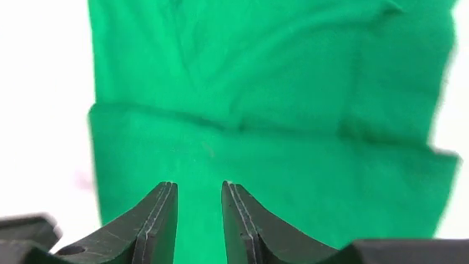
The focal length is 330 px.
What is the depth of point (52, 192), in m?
0.32
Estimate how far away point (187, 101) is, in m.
0.25
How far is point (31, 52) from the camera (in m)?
0.29
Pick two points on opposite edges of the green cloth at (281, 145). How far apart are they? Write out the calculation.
Actual span ≈ 25.2 cm
Opposite edges: (93, 145), (426, 145)
Span in the image = 426 - 93 = 333 px
